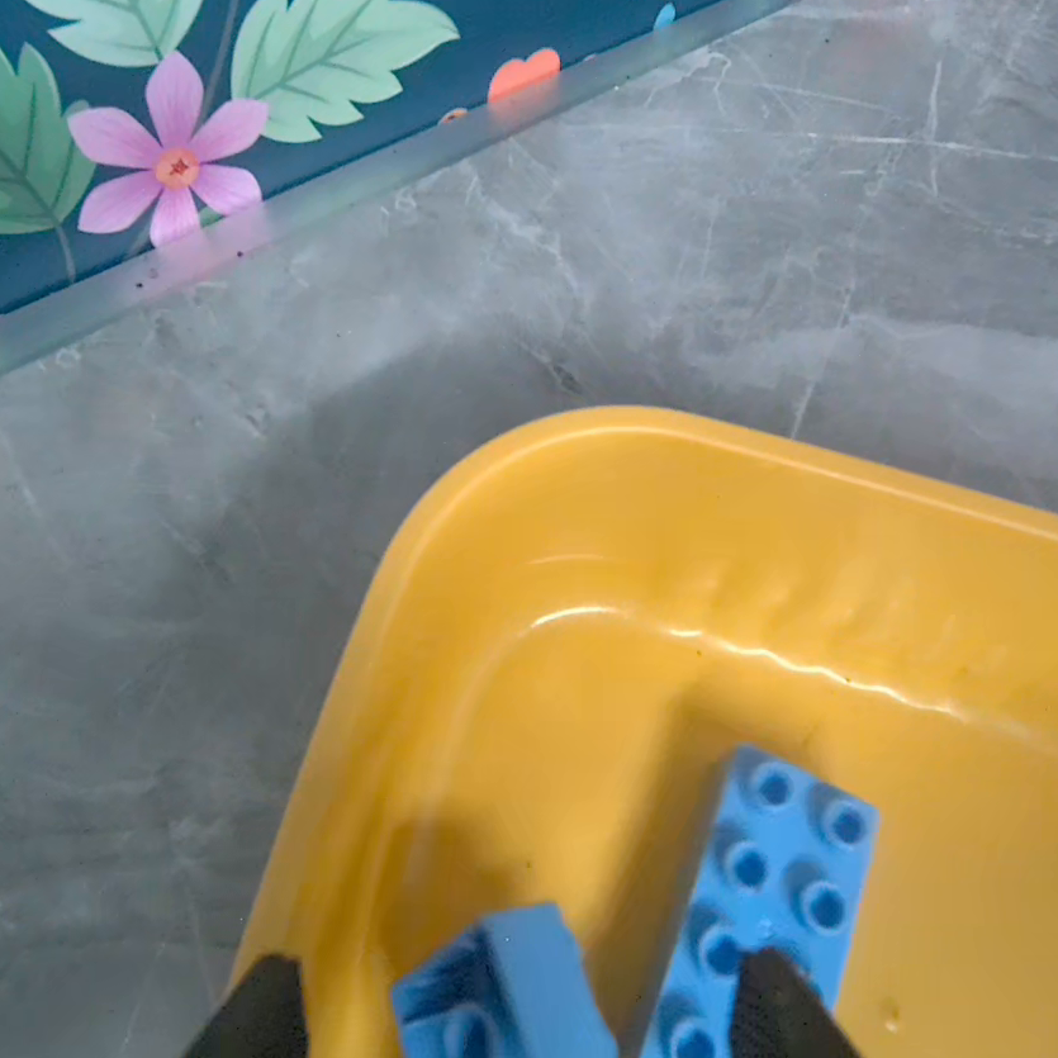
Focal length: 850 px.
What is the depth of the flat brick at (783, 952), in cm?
15.5
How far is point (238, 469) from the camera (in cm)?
22.5
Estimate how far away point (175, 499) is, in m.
0.220
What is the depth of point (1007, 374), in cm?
25.6
